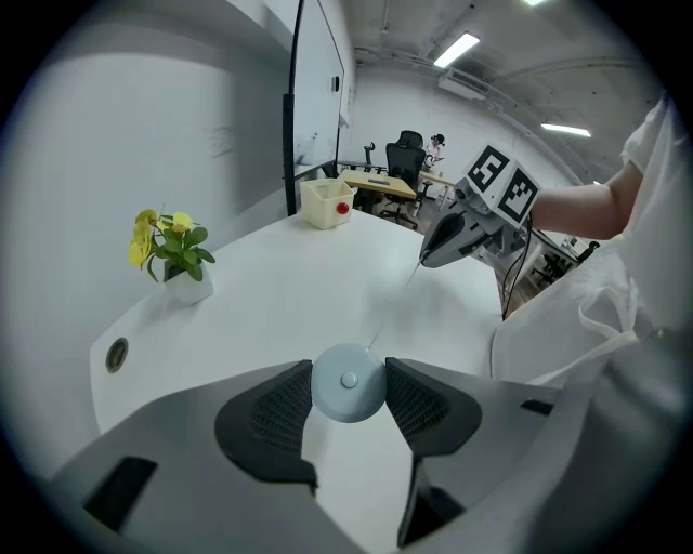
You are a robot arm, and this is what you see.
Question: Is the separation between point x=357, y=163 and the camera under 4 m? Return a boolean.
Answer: True

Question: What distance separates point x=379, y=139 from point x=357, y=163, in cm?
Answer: approx 150.2 cm

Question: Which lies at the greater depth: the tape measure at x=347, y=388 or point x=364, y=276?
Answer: Point x=364, y=276 is the more distant one.

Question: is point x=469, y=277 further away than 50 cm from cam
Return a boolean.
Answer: False

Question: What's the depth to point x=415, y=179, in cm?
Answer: Roughly 173.5 cm.

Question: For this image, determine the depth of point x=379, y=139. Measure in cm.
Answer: Estimated at 310.5 cm.

